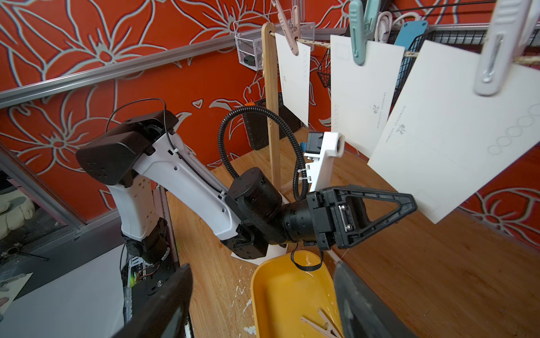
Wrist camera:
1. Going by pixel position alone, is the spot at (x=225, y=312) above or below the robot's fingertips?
below
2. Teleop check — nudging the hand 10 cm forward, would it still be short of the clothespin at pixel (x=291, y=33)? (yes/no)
yes
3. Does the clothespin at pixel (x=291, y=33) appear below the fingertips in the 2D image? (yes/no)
no
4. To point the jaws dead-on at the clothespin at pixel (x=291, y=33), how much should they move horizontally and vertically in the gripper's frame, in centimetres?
3.9 right / 12.7 up
